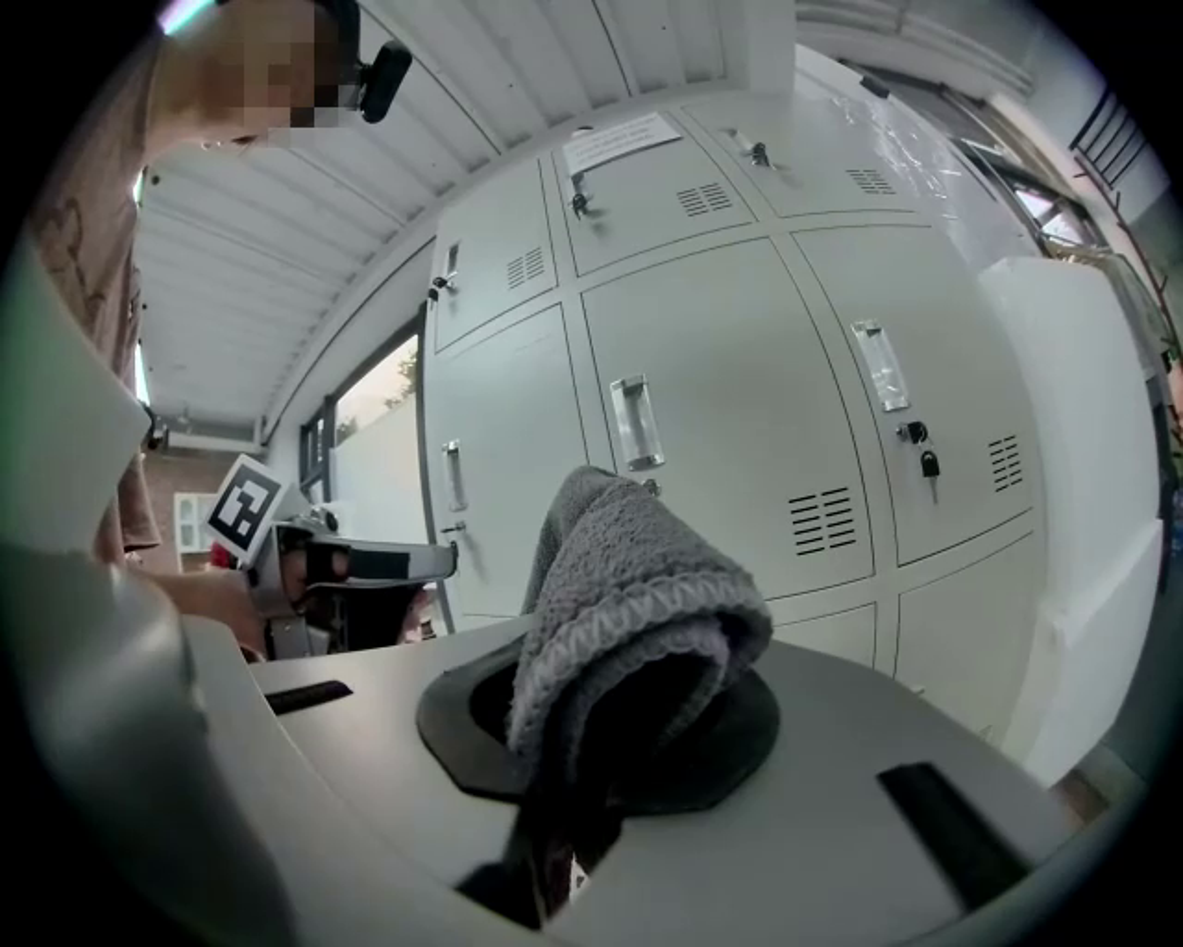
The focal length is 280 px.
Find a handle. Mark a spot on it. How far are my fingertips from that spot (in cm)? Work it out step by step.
Where the fingertips would meet: pixel (583, 601), depth ≈ 10.7 cm
Handle: pixel (631, 393), depth ≈ 31.5 cm
Forward = object depth - fingertip depth = 31.5 - 10.7 = 20.8 cm
Right of the fingertips ≈ 4.3 cm
Down from the fingertips ≈ -14.2 cm
Straight-line distance = sqrt(forward^2 + right^2 + down^2) = sqrt(20.8^2 + 4.3^2 + (-14.2)^2) = 25.5 cm
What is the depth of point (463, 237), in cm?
45.8
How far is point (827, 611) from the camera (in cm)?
22.6
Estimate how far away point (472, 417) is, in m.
0.400
